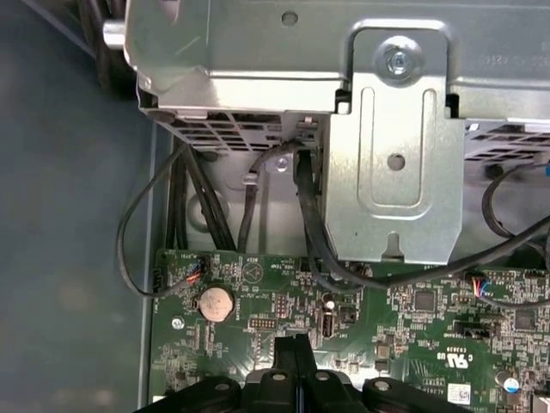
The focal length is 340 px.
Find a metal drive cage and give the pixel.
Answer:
(395, 129)

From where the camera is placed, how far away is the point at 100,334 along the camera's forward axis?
15.5 centimetres

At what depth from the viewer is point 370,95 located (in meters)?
0.122

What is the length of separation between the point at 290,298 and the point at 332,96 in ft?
0.404

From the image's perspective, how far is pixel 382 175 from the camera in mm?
122

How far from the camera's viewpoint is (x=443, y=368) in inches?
7.80

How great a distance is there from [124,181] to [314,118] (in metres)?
0.101

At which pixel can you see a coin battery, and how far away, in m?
[213, 302], 0.200 m

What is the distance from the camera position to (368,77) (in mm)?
123

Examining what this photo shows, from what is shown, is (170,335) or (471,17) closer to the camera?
(471,17)

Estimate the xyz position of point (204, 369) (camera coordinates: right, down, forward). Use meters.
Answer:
(-0.041, 0.097, 0.206)

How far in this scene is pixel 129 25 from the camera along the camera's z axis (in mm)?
67

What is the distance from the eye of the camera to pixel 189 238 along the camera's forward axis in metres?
0.225

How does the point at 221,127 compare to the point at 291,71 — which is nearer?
the point at 291,71

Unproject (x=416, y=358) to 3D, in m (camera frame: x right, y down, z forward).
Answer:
(0.084, 0.087, 0.199)

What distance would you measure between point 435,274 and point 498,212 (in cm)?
6.5

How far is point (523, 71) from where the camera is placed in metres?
0.120

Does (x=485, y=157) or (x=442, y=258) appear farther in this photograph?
(x=485, y=157)

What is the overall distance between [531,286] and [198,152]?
0.706ft
